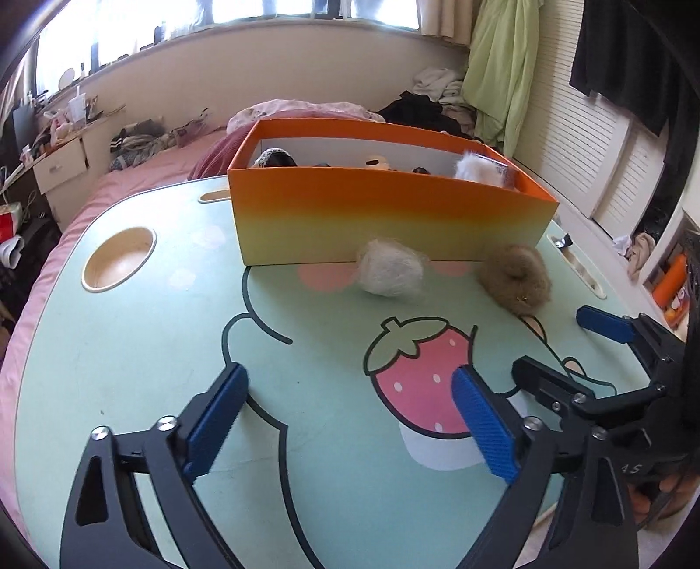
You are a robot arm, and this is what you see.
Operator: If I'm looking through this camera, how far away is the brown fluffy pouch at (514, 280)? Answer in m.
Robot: ~0.156 m
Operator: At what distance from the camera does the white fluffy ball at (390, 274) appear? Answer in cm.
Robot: ~14.1 cm
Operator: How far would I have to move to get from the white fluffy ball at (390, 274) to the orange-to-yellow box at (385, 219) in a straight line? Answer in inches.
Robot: ~1.4 in
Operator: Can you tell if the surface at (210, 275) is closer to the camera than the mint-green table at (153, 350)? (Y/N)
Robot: N
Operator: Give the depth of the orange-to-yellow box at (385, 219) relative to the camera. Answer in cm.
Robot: ~15.4 cm
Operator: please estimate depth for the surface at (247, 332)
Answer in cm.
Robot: ~13.7 cm
